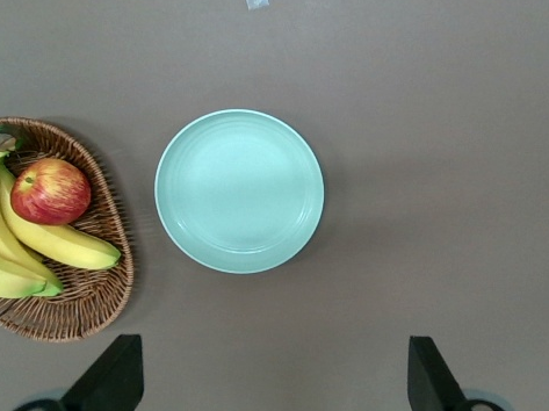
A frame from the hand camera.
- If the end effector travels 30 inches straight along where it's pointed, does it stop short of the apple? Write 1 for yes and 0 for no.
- 0
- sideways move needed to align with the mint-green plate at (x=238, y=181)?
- left 2.8 inches
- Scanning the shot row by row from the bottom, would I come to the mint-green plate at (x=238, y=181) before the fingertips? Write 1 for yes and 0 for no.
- 0
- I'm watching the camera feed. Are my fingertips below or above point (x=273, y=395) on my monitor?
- above
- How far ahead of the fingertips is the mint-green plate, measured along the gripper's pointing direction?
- 15.0 inches
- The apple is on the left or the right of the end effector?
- left
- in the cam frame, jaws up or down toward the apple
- up
